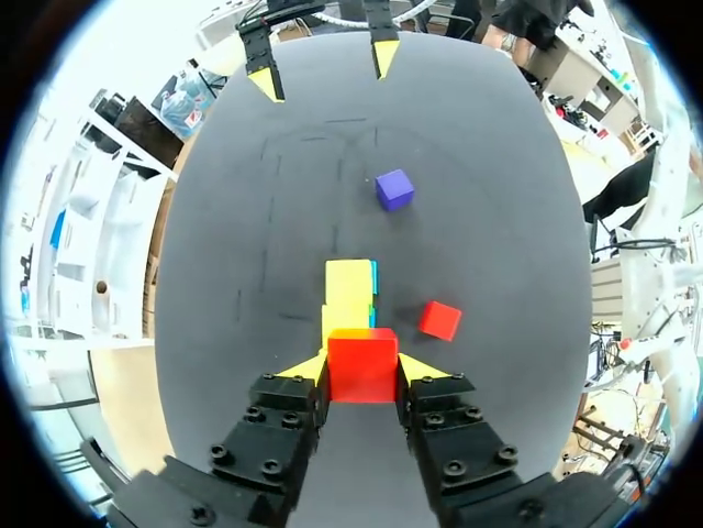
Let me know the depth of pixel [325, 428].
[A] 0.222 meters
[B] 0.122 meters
[A] 0.222 meters
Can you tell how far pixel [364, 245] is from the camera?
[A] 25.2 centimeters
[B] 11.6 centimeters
[A] 25.2 centimeters
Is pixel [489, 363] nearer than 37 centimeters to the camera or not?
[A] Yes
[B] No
[A] Yes
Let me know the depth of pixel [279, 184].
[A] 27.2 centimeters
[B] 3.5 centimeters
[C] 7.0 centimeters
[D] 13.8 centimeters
[A] 27.2 centimeters
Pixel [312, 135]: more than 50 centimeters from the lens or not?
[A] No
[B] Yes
[A] No
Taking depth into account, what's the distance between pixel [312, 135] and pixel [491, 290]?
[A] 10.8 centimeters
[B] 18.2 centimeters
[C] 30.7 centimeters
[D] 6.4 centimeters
[C] 30.7 centimeters
